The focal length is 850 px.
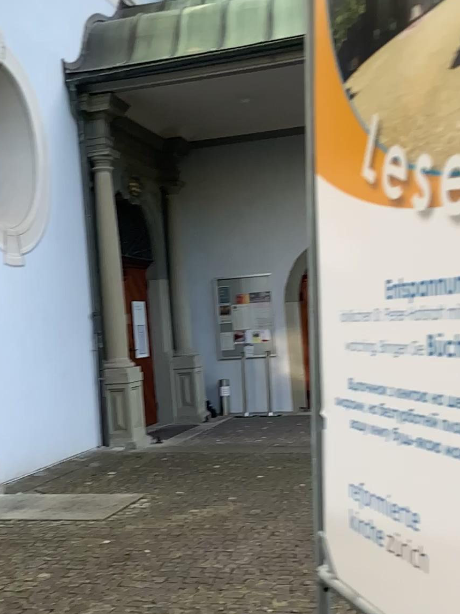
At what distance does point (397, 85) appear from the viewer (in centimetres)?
91

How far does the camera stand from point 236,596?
435cm

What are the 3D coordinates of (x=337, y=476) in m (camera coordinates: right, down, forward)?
(0.13, 0.21, 1.07)

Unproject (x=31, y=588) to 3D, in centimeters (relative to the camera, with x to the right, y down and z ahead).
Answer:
(-111, 158, 473)

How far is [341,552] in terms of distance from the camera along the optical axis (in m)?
1.06

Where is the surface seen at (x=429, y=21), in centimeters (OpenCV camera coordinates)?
(20, -28, 85)

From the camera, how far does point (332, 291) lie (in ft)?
3.48

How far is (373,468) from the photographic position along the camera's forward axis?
984mm

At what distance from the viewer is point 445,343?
0.85 m

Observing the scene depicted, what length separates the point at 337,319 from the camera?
1.05 metres

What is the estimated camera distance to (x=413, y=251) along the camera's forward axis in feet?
2.95

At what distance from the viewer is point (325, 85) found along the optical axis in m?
1.10
